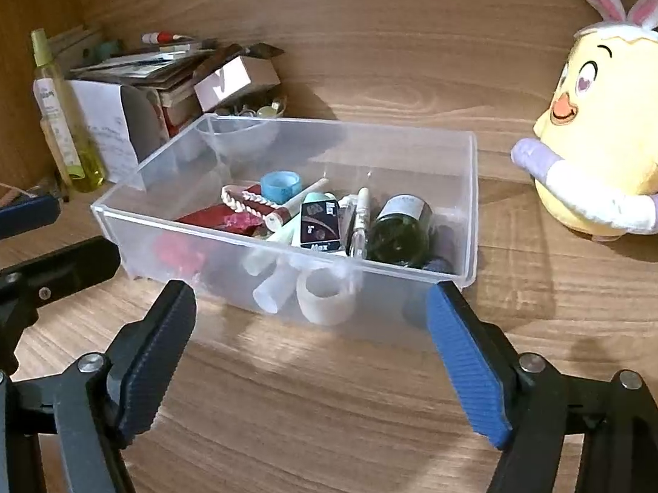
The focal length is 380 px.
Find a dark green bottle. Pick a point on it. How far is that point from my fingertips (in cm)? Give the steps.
Where the fingertips would meet: pixel (311, 296), depth ≈ 12.9 cm
Dark green bottle: pixel (398, 240), depth ≈ 23.3 cm
Ahead = object depth - fingertip depth = 23.3 - 12.9 = 10.4 cm
Right of the fingertips ≈ 5.6 cm
Down from the fingertips ≈ -0.6 cm
Straight-line distance = √(ahead² + right² + down²) = √(10.4² + 5.6² + (-0.6)²) = 11.8 cm
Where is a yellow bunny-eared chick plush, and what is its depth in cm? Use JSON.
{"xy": [617, 117], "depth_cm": 18.7}
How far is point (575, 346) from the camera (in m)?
0.18
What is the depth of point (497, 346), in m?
0.08
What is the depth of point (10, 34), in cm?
37.6
